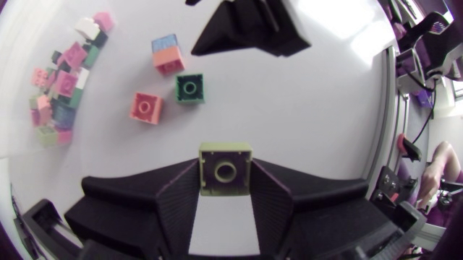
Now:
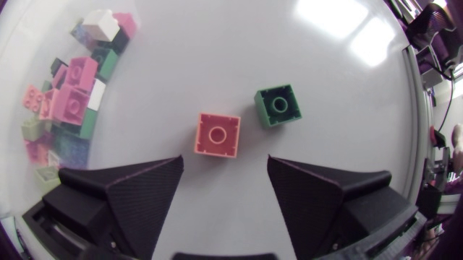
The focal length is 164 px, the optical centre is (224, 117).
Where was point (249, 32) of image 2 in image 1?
[190, 30]
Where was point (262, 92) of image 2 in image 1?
[178, 78]
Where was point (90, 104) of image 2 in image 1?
[77, 85]
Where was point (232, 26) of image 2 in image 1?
[178, 25]
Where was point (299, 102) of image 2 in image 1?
[216, 88]
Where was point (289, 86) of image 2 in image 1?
[201, 75]
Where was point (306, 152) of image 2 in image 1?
[215, 129]
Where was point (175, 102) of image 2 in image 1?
[128, 84]
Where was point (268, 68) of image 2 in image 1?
[196, 59]
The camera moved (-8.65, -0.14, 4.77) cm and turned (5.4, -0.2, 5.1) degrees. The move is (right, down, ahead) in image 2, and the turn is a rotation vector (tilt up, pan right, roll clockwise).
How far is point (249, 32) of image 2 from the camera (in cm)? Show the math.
In image 1: (190, 30)
Lens distortion: too large to triangulate
Estimated depth ≈ 17.0 cm
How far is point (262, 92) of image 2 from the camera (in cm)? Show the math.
In image 1: (178, 78)
Lens distortion: small
With the camera's turn undone = (178, 78) rotated by (-5.4, 0.2, -5.1) degrees = (177, 98)
Disparity in x = 177 - 262 = -85 px
Pixels from centre = 177 - 224 = -47 px
Depth = (focal length * move right - pixels from centre * move ahead) / disparity = (164 * (-8.65) - (-47) * 4.77) / (-85) = (-1418.6 - (-224.19)) / (-85) = -1194.41 / (-85) = 14.1 cm
